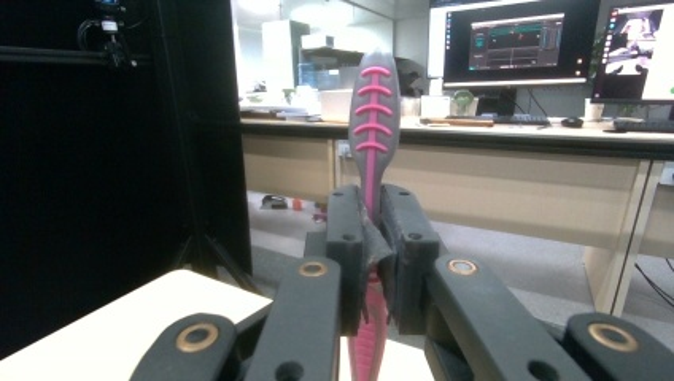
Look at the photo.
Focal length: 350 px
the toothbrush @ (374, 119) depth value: 10.5 centimeters
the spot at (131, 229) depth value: 130.2 centimeters
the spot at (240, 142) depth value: 127.9 centimeters
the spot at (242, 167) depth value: 132.1 centimeters
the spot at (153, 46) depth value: 124.1 centimeters
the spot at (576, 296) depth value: 147.4 centimeters
